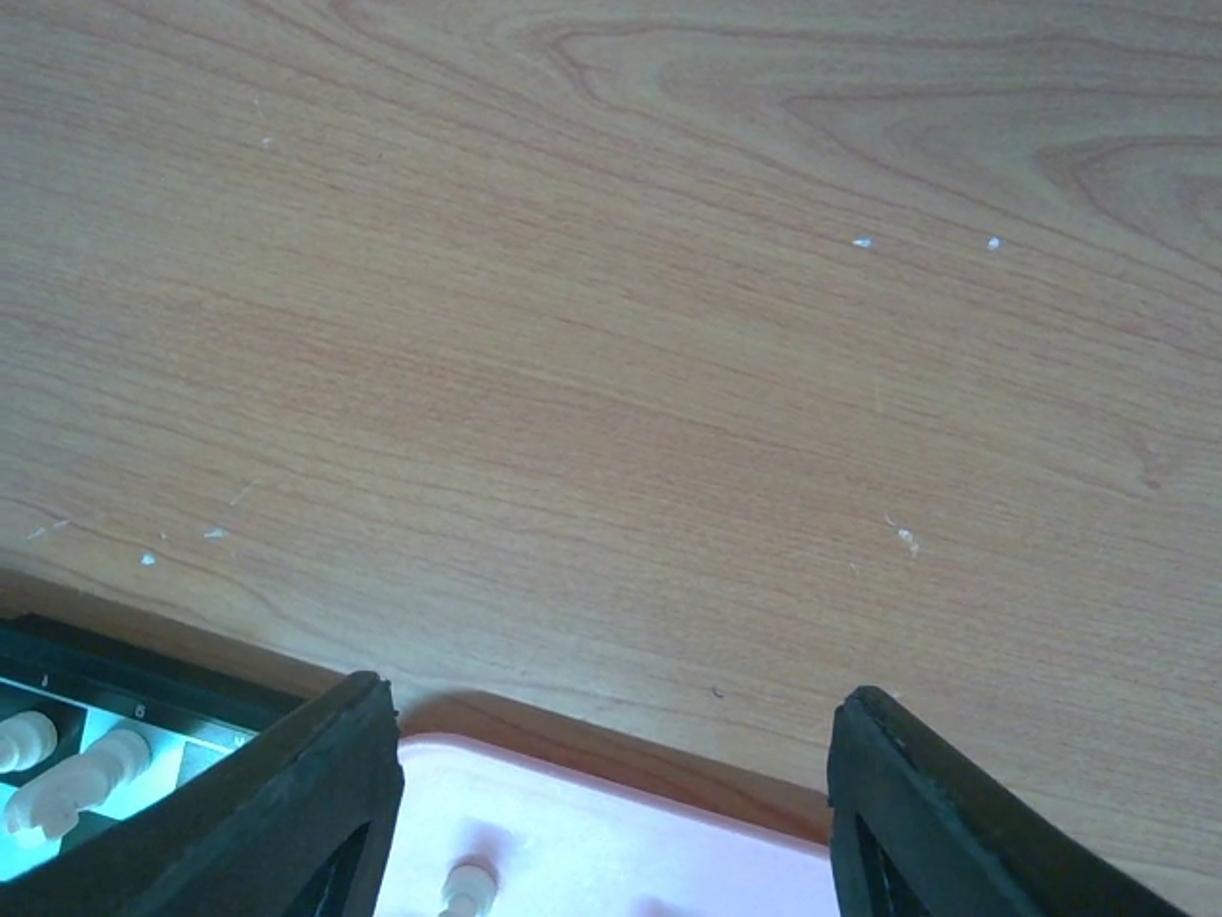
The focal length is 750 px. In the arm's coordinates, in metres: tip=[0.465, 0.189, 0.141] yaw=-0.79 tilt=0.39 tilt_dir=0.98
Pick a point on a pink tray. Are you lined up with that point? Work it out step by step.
Pink tray: at (569, 841)
Spot straight below the gripper: (657, 542)
Gap right in the image ≈ -0.026 m
Gap up in the image ≈ -0.093 m
Image right, in the arm's axes = (cos(yaw), sin(yaw)) = (cos(-0.79), sin(-0.79)) = (0.704, -0.710)
Image up, in the arm's axes = (-sin(yaw), cos(yaw)) = (0.710, 0.704)
Move = gap right · image right + gap up · image up = -0.026 · (0.704, -0.710) + (-0.093) · (0.710, 0.704) = (-0.084, -0.047) m
Goal = tip + move = (0.465, 0.189) + (-0.084, -0.047) = (0.381, 0.142) m
Length of the move = √((-0.084)² + (-0.047)²) = 0.096 m
Lined up (within 0.02 m)? 0.096 ≥ 0.02, so no
